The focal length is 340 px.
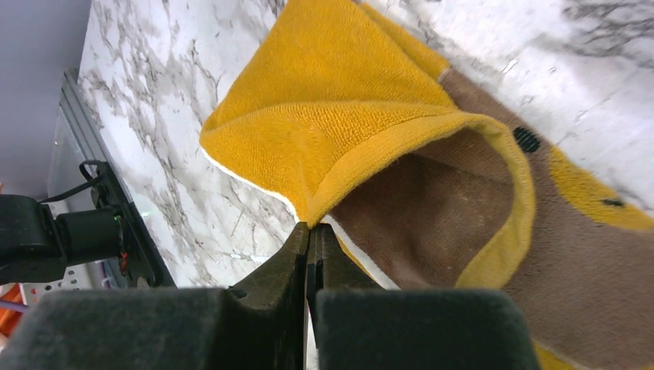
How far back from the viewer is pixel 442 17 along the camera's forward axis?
16.3cm

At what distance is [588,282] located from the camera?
0.127m

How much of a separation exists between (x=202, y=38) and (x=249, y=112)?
0.122m

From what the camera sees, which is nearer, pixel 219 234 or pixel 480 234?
pixel 480 234

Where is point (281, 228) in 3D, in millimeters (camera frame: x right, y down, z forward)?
(-36, 30, 247)

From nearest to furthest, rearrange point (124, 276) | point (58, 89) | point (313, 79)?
1. point (313, 79)
2. point (124, 276)
3. point (58, 89)

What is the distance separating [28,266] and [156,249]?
4.48 inches

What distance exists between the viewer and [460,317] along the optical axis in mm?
32

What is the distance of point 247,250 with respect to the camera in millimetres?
275

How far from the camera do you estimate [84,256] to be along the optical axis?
37.8 cm

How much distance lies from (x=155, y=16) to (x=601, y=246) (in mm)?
402

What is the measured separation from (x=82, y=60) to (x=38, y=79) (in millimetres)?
95

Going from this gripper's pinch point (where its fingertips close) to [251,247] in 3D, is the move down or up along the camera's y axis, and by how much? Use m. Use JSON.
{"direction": "down", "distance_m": 0.030}

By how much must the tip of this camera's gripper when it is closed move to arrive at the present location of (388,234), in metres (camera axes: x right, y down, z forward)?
(0.038, 0.007, 0.029)

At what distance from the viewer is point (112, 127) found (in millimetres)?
427

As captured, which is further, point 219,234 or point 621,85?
point 219,234

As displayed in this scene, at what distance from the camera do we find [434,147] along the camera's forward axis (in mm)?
156

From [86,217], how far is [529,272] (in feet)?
1.449

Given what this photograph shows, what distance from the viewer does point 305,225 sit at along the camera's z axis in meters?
0.137

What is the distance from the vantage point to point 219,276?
30.4 centimetres

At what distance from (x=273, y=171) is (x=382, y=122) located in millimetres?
69

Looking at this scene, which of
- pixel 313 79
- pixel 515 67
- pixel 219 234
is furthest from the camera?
pixel 219 234

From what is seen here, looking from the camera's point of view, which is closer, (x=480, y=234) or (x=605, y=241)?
(x=605, y=241)

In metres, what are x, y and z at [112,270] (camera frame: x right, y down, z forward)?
(-0.304, 0.117, 0.465)

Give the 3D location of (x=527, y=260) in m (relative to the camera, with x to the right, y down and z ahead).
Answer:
(0.083, 0.031, 0.140)

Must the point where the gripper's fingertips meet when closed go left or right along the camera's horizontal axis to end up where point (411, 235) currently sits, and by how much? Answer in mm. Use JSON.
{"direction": "right", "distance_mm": 49}

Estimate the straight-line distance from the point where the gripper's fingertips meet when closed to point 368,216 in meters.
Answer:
0.043
